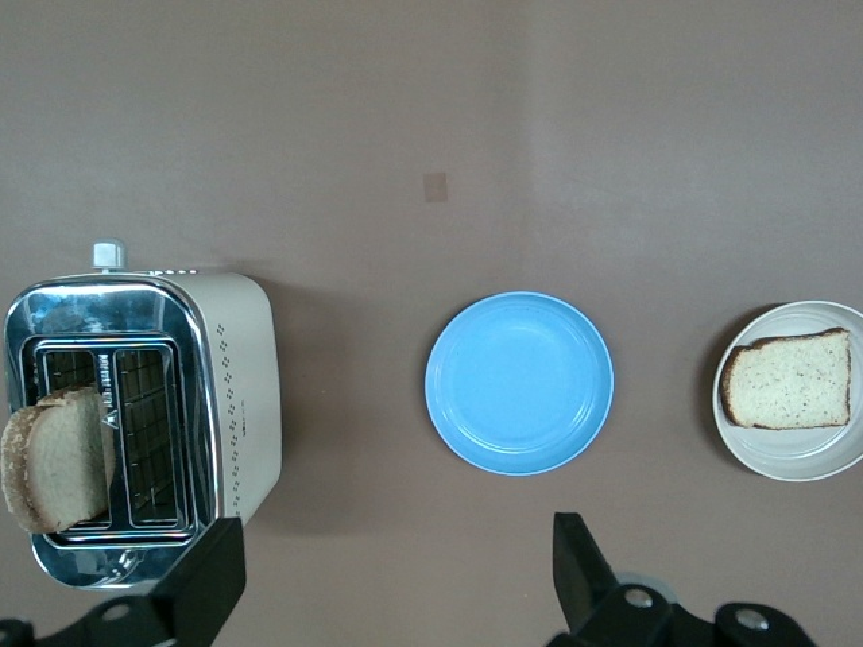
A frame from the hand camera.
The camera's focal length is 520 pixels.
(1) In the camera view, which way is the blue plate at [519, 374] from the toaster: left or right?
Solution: right
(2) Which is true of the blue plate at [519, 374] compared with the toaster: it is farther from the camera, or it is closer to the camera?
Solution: farther
